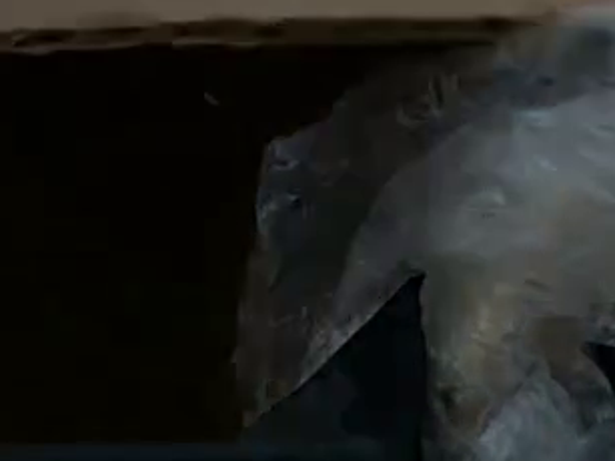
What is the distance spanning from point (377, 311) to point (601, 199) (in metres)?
0.034

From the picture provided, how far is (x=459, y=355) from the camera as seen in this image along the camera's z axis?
0.073 meters

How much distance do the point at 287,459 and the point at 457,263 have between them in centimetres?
4.7

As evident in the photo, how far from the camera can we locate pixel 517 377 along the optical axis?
2.76 inches

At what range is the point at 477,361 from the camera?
0.072m

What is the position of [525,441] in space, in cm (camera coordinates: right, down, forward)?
(2.3, 2.2, 6.7)

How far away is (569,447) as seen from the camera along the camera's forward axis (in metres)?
0.066

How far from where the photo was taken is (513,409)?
0.225 ft

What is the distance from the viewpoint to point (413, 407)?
0.067 metres

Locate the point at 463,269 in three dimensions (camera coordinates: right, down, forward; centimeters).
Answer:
(1.9, 0.5, 7.7)

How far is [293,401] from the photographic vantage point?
66 mm

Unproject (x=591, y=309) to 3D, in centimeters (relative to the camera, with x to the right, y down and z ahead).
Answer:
(3.3, 0.9, 7.1)

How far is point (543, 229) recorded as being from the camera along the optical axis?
2.94 inches

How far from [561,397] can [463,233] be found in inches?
0.89

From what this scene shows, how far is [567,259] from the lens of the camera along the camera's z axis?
0.073 m
